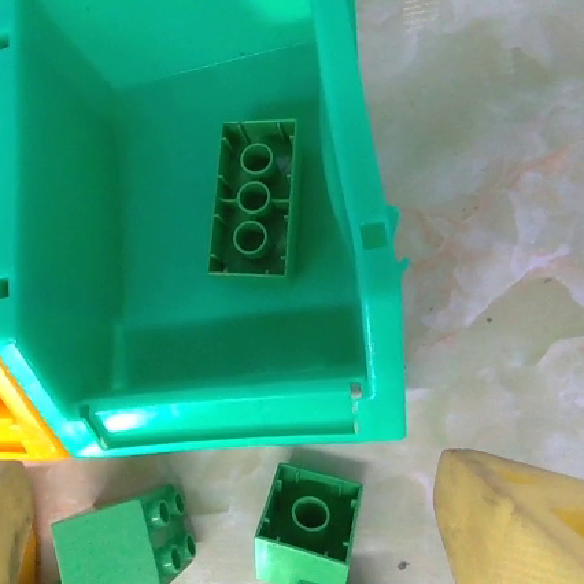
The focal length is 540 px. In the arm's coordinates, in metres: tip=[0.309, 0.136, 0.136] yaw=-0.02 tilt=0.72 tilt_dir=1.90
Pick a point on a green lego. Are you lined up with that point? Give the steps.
Green lego: pixel (305, 538)
Spot straight below the gripper: (311, 441)
Gap right in the image ≈ -0.006 m
Gap up in the image ≈ -0.033 m
Image right, in the arm's axes = (cos(yaw), sin(yaw)) = (cos(-0.02), sin(-0.02)) = (1.000, -0.020)
Image up, in the arm's axes = (-sin(yaw), cos(yaw)) = (0.020, 1.000)
Move = gap right * image right + gap up * image up = -0.006 * (1.000, -0.020) + (-0.033) * (0.020, 1.000) = (-0.007, -0.033) m
Target = tip + move = (0.309, 0.136) + (-0.007, -0.033) = (0.302, 0.103) m
Length of the move = sqrt((-0.007)^2 + (-0.033)^2) = 0.034 m
Lined up (within 0.02 m)? 0.034 >= 0.02, so no
